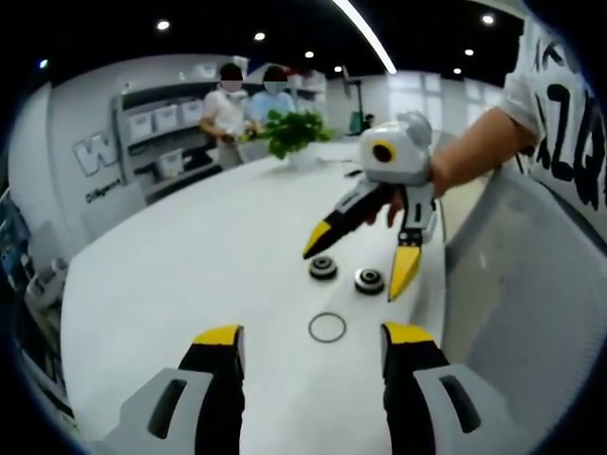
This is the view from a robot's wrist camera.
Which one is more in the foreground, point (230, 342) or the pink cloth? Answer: I can't find the pink cloth in this picture.
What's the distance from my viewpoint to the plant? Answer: 32.2 inches
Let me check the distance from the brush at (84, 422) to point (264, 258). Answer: I don't see any brush in this image.
